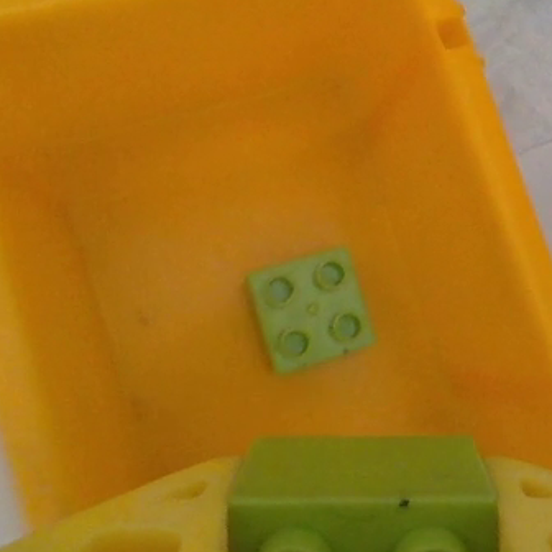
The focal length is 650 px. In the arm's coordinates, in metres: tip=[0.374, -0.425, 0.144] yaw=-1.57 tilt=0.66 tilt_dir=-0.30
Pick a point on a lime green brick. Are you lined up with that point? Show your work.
Lime green brick: at (360, 487)
Going straight down, the gripper lands at: (363, 494)
Offset right in the picture ≈ -0.004 m
Offset up in the picture ≈ 0.004 m
Picture right, in the arm's axes = (cos(yaw), sin(yaw)) = (cos(-1.57), sin(-1.57)) = (0.001, -1.000)
Picture up, in the arm's axes = (-sin(yaw), cos(yaw)) = (1.000, 0.001)
Move = offset right × picture right + offset up × picture up = -0.004 × (0.001, -1.000) + 0.004 × (1.000, 0.001) = (0.004, 0.004) m
Target = tip + move = (0.374, -0.425) + (0.004, 0.004) = (0.378, -0.421) m
Distance to move = √(0.004² + 0.004²) = 0.006 m
Lined up (within 0.02 m)? 0.006 < 0.02, so yes
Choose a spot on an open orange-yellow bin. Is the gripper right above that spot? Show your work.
Open orange-yellow bin: at (500, 166)
Going straight down, the gripper lands at: (363, 494)
Offset right in the picture ≈ 0.042 m
Offset up in the picture ≈ 0.064 m
Picture right, in the arm's axes = (cos(yaw), sin(yaw)) = (cos(-1.57), sin(-1.57)) = (0.001, -1.000)
Picture up, in the arm's axes = (-sin(yaw), cos(yaw)) = (1.000, 0.001)
Move = offset right × picture right + offset up × picture up = 0.042 × (0.001, -1.000) + 0.064 × (1.000, 0.001) = (0.064, -0.042) m
Target = tip + move = (0.374, -0.425) + (0.064, -0.042) = (0.438, -0.467) m
Distance to move = √(0.064² + (-0.042)²) = 0.077 m
Lined up (within 0.02 m)? 0.077 ≥ 0.02, so no
